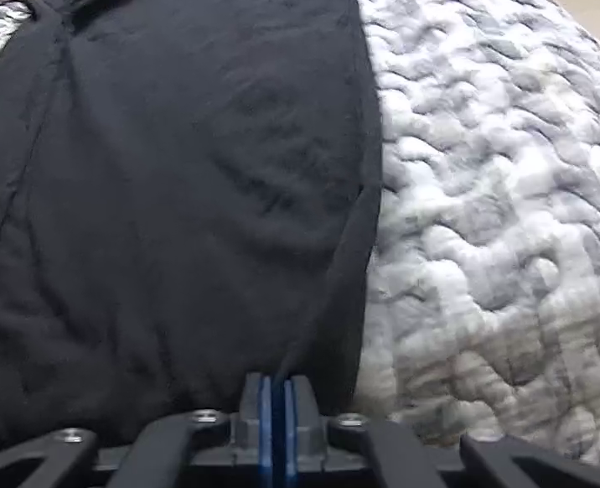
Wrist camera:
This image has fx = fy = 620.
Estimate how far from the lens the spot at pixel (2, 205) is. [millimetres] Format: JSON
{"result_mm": 331}

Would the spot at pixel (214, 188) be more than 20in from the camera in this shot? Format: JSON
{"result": false}

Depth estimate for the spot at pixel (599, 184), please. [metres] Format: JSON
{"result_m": 0.206}

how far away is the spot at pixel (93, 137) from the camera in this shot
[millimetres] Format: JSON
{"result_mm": 342}

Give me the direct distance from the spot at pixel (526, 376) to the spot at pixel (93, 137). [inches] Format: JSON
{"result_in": 10.6}

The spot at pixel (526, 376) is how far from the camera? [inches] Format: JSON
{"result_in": 7.0}

